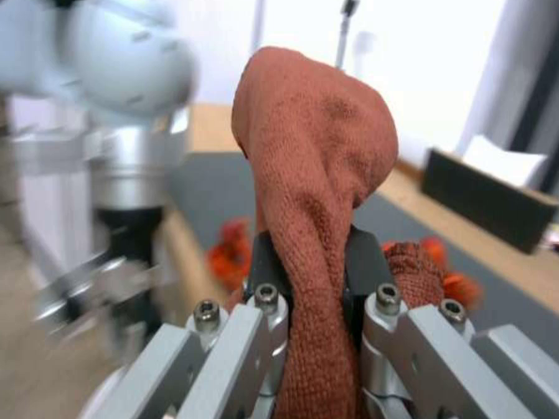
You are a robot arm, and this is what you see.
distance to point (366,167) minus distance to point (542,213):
-0.487 metres
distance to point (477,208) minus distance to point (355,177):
0.568 metres
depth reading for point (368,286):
0.096 metres
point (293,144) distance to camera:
0.112 metres
